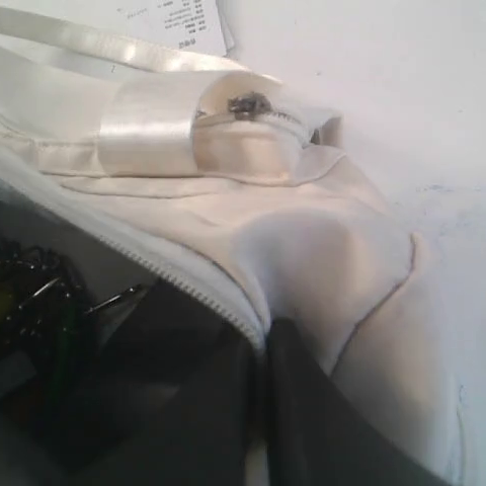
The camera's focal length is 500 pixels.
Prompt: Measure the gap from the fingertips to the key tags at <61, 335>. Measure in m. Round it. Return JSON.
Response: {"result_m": 0.15}

